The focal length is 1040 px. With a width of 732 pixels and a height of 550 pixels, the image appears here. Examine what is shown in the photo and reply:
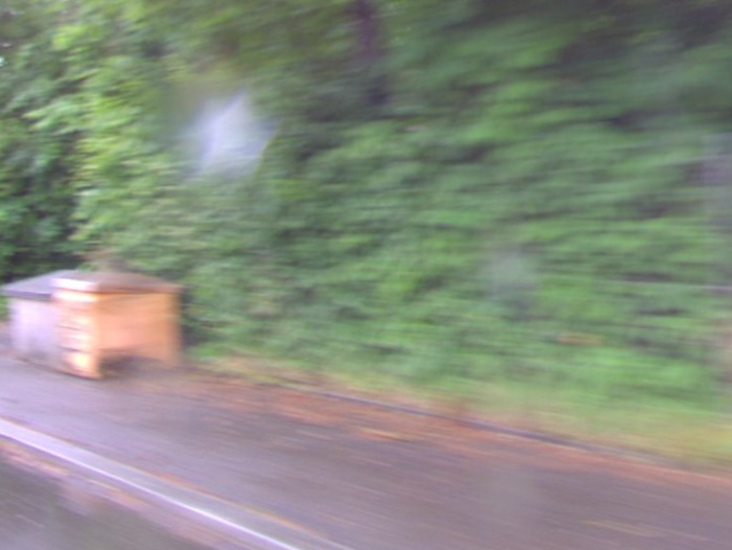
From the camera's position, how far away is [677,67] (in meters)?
6.40

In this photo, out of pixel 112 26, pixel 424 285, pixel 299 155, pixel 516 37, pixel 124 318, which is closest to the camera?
pixel 516 37

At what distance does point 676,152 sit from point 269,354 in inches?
180

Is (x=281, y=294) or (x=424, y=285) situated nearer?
(x=424, y=285)

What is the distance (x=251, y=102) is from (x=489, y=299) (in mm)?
3976

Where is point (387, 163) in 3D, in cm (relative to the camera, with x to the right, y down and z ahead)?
(18, -83, 817)

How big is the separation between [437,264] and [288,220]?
1.65 meters

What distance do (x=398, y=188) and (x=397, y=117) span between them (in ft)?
4.85

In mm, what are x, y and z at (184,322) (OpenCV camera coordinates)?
(-1690, 434, 10918)

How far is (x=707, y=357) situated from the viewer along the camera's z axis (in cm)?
685

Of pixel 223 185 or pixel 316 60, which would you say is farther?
pixel 223 185

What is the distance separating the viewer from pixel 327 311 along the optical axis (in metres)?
8.64

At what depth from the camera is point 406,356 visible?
7.94 meters

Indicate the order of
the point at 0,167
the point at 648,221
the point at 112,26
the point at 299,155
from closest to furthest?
the point at 648,221
the point at 299,155
the point at 112,26
the point at 0,167

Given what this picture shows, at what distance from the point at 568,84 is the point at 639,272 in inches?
52.3

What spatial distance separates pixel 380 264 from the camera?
815 cm

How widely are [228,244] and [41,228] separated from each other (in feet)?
24.9

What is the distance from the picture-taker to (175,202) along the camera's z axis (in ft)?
34.5

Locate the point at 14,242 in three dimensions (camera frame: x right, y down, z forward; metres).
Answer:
(-4.85, -0.50, 16.40)

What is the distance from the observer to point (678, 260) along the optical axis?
236 inches

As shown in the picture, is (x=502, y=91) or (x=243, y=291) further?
(x=243, y=291)

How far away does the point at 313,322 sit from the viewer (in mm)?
8963

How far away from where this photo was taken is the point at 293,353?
9255 millimetres
